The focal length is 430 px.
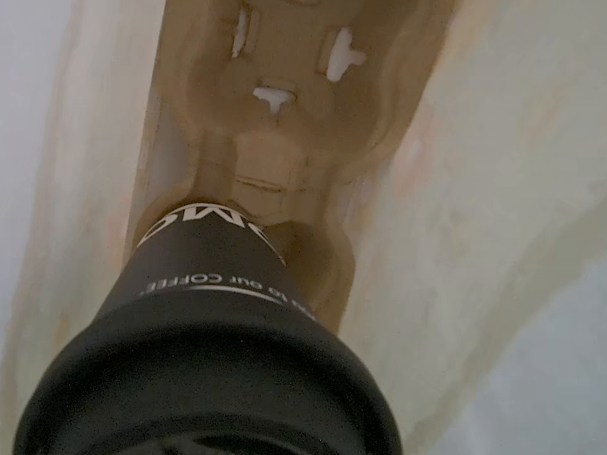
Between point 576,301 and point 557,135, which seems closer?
point 557,135

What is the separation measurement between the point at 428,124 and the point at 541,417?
7.79 inches

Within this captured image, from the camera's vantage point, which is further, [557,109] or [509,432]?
[509,432]

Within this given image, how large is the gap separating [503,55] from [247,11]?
0.129 meters

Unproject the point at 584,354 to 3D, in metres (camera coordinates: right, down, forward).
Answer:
(0.162, 0.072, 0.303)

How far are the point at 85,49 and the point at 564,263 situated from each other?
0.282 metres

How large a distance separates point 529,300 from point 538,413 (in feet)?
0.255

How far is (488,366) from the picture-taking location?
294 mm

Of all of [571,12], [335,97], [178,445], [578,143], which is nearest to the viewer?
[178,445]

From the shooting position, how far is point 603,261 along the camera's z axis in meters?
0.286

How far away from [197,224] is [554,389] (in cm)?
26.6

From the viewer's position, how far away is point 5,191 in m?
0.207

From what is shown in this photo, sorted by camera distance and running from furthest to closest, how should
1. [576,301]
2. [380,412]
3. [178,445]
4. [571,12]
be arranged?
[576,301] → [571,12] → [380,412] → [178,445]

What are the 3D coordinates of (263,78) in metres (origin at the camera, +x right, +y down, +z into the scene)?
(-0.019, -0.063, 0.196)

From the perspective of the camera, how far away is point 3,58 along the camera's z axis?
0.189 m

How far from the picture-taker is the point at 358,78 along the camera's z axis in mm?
203

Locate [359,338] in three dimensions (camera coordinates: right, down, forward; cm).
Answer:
(3.0, 6.3, 27.0)

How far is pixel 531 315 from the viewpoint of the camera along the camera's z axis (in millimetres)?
288

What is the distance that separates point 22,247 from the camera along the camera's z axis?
217 millimetres

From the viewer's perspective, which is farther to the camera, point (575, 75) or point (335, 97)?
point (575, 75)

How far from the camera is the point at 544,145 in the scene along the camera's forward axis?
25.8cm

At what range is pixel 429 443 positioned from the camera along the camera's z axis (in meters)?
0.304

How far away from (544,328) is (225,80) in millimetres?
232
